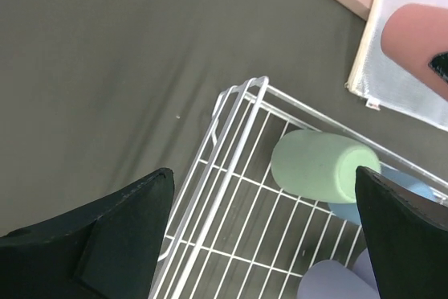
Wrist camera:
Relative to my fingertips, how far to the side is the green cup?
0.053m to the right

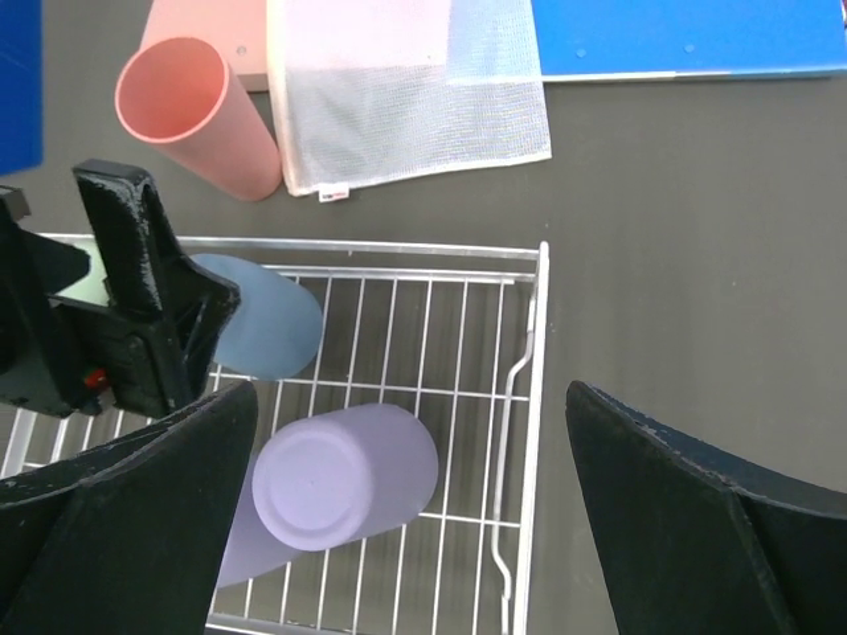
Relative to my fingertips, how far to the side is the lavender cup at (x=344, y=476)?
0.033m to the left

